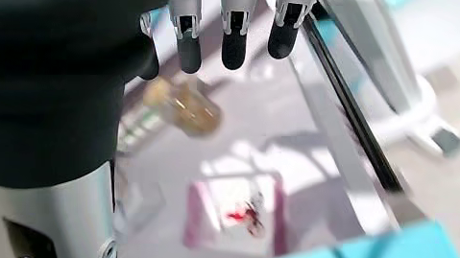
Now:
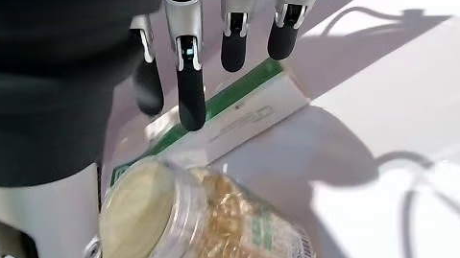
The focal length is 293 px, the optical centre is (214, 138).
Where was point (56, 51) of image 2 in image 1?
on the gripper
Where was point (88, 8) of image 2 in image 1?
on the gripper
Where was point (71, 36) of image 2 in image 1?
on the gripper
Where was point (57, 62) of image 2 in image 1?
on the gripper
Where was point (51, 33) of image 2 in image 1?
on the gripper
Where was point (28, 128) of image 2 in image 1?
on the gripper
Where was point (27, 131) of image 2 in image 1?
on the gripper
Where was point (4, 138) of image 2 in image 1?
on the gripper
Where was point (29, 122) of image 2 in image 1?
on the gripper
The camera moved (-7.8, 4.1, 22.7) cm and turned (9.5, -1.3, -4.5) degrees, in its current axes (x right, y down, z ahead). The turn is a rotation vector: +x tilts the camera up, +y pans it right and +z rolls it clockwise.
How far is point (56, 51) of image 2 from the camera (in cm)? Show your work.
Match in image 1: it moves with the camera, so can't triangulate
Depth by eye ≈ 4.5 cm
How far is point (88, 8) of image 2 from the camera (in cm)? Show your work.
Match in image 1: it moves with the camera, so can't triangulate
Depth by eye ≈ 4.5 cm
